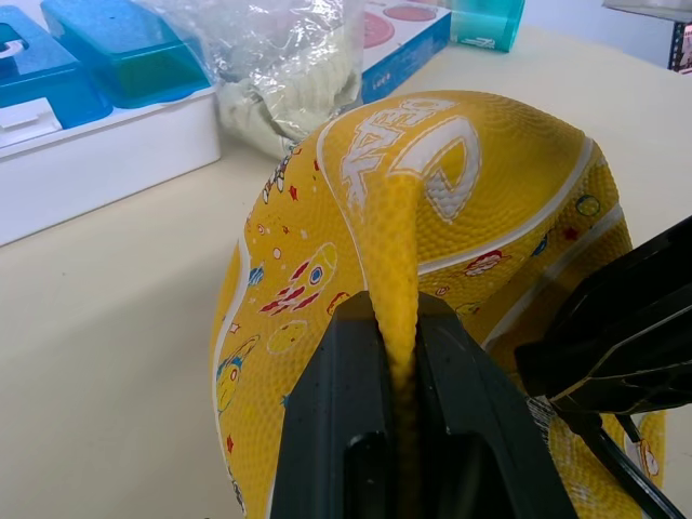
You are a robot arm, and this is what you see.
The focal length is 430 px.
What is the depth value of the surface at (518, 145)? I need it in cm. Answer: 11.0 centimetres.
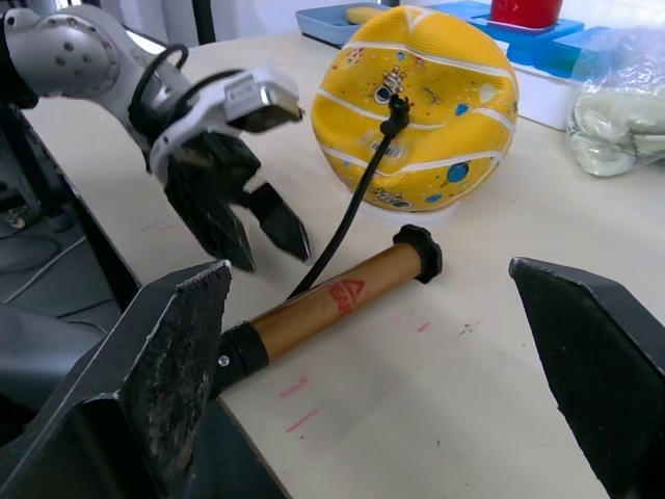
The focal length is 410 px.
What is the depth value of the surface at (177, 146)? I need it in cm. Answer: 27.0 centimetres.
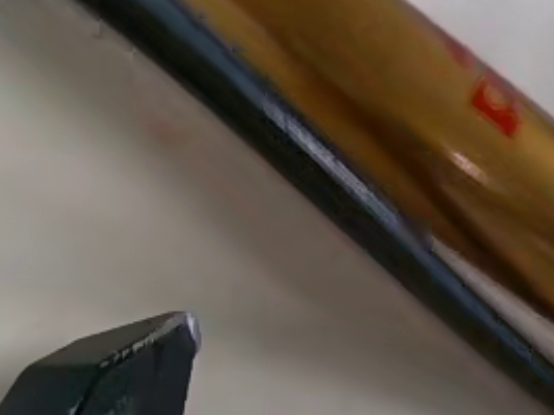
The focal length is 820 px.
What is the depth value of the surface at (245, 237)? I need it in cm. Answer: 13.0 centimetres.
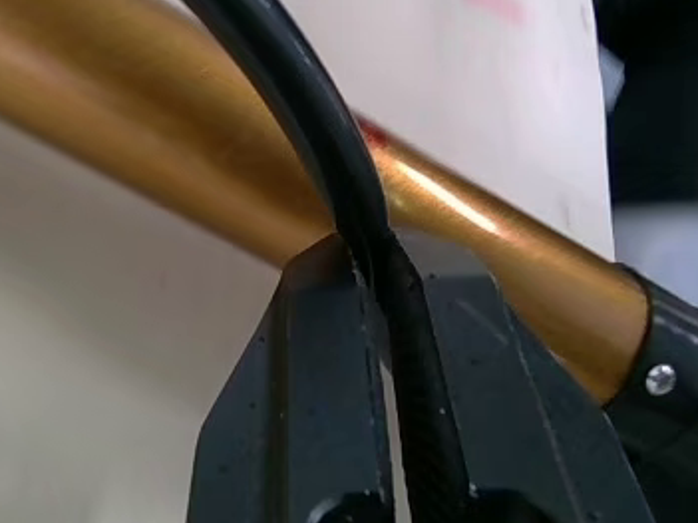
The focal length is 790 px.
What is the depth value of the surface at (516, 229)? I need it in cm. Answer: 12.6 centimetres.
